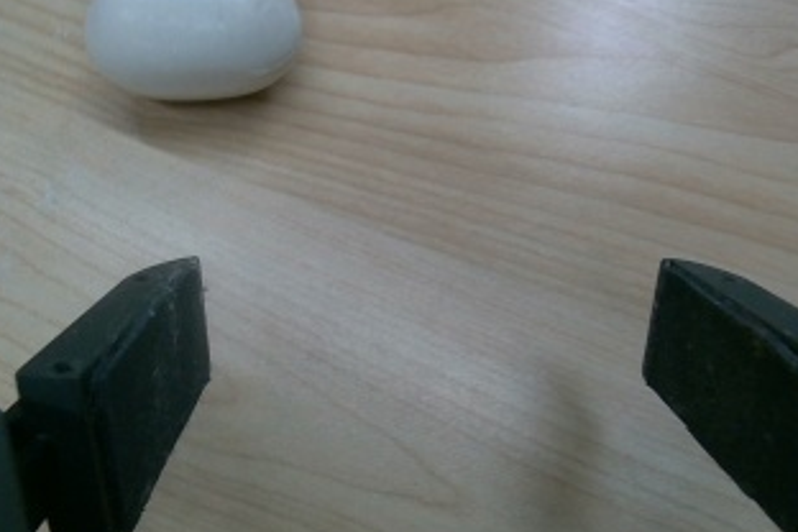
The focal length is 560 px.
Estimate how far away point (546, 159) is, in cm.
14.3
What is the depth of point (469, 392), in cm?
11.5
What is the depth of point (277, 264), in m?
0.13
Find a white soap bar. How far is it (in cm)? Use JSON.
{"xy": [193, 21], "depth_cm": 12.4}
